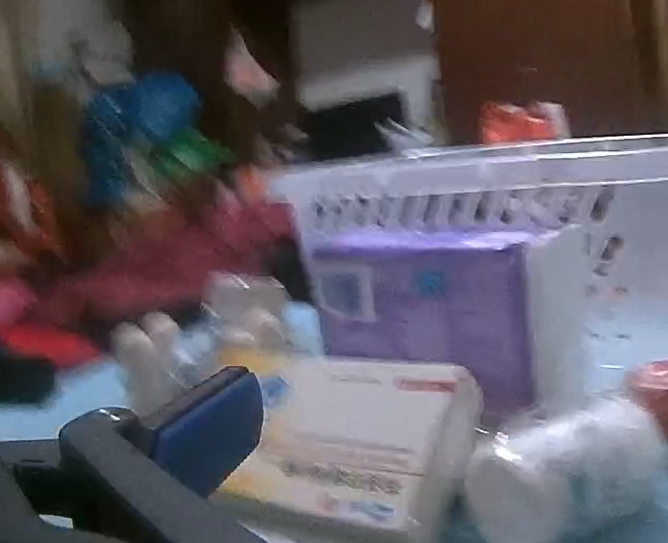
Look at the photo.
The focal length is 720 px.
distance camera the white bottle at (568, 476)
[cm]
21.5cm

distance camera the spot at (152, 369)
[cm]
37.6cm

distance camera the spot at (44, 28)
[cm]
381.1cm

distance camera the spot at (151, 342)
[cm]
38.4cm

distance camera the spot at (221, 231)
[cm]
173.6cm

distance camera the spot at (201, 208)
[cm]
339.9cm

